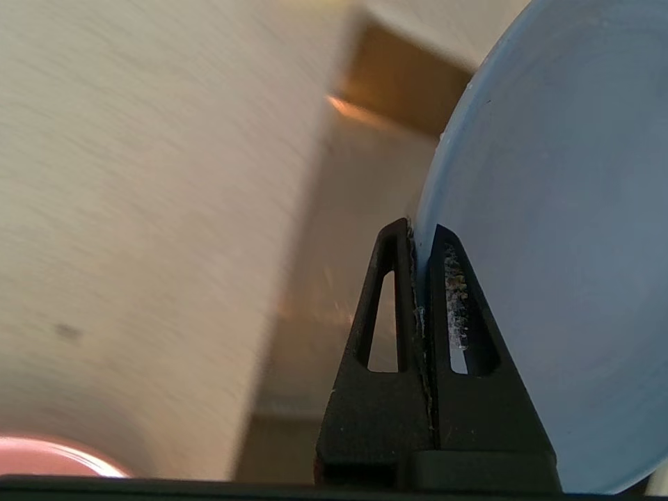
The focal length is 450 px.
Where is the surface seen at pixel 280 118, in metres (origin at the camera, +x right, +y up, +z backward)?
(-0.033, 0.083, -0.286)

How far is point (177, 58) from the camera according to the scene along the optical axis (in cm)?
26.2

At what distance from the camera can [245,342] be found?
0.982ft

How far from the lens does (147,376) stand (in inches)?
11.08

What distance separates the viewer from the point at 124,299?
0.270m

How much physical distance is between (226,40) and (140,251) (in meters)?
0.134

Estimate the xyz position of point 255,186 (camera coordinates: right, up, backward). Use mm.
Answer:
(-48, 40, -287)

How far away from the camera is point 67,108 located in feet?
0.821

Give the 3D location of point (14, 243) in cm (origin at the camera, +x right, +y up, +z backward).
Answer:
(-17.0, 0.3, -25.1)

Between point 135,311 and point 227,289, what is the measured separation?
0.054m

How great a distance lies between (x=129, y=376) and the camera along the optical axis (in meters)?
0.277

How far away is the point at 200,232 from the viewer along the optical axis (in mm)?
280

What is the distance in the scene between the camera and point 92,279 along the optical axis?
0.264m

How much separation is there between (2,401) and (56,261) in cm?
8.1

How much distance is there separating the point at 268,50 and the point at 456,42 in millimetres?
137

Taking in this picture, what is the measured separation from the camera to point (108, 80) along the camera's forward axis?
25.4 cm

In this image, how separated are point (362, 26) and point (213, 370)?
0.245 m

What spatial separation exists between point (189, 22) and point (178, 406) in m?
0.230
